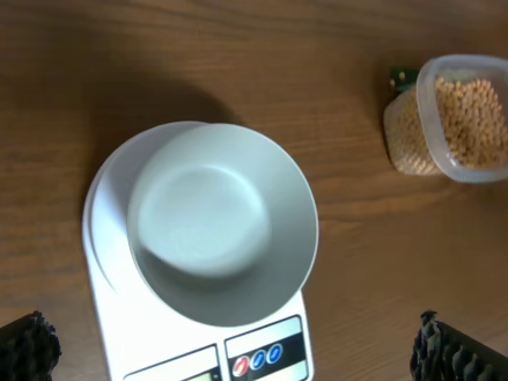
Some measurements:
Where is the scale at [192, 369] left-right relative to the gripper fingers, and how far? 3.1 centimeters left
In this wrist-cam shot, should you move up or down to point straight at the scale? down
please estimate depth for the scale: approx. 26.0 centimeters
